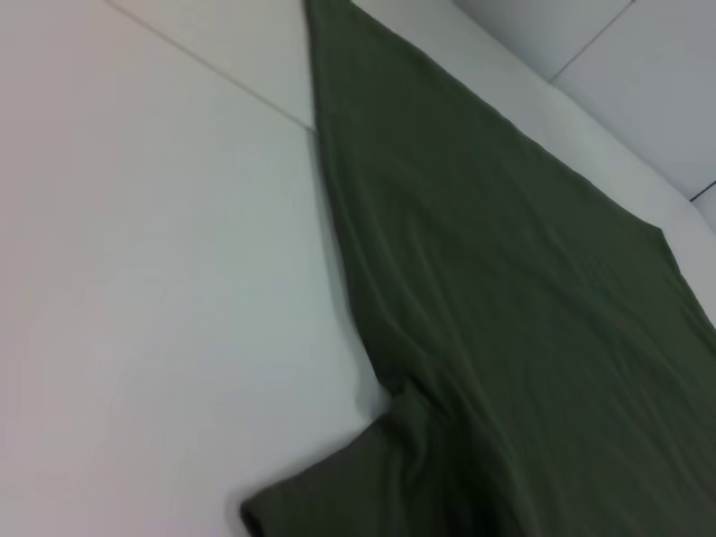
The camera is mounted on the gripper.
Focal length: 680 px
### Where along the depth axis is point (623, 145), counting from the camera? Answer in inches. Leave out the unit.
43.1

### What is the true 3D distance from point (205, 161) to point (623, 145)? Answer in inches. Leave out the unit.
37.6

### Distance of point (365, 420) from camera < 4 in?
no

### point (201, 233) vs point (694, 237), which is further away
point (694, 237)

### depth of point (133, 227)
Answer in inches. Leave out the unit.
9.5

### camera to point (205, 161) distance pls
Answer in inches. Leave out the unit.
11.7

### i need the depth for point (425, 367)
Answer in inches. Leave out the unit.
11.1

